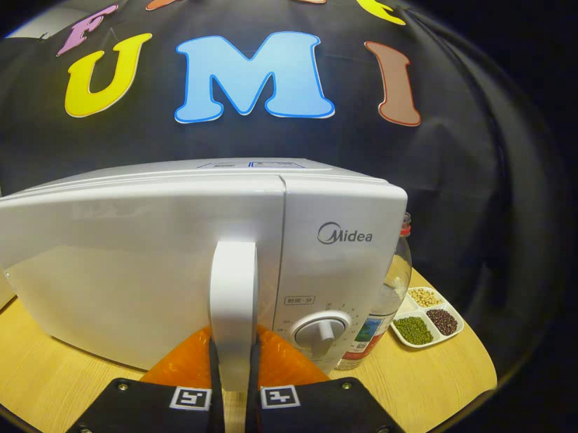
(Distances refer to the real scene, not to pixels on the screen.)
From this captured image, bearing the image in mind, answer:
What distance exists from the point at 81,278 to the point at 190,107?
0.479 m

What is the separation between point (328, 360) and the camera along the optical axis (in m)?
0.164

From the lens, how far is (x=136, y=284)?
110 mm

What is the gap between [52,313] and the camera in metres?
0.112

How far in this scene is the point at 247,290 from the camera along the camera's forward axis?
9.5cm

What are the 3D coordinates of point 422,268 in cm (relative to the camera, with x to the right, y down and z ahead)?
(38.9, 15.2, 55.6)

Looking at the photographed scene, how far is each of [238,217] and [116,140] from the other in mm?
560

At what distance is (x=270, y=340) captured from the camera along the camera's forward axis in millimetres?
110

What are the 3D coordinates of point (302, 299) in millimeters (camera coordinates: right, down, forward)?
(10, 55, 127)

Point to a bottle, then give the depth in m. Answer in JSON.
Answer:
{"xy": [384, 306], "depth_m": 0.178}

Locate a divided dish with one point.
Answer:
(429, 320)

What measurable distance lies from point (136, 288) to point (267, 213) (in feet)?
0.319

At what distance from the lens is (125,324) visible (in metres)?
0.120

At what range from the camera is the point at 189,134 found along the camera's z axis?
17.87 inches

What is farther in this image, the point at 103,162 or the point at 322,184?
the point at 103,162

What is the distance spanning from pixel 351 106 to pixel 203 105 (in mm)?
329

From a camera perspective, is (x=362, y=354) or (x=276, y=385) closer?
(x=276, y=385)

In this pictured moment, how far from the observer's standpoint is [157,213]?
99mm

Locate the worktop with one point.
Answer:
(12, 361)

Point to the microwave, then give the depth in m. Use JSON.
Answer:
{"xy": [146, 271], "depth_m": 0.108}

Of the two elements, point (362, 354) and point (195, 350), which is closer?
point (195, 350)
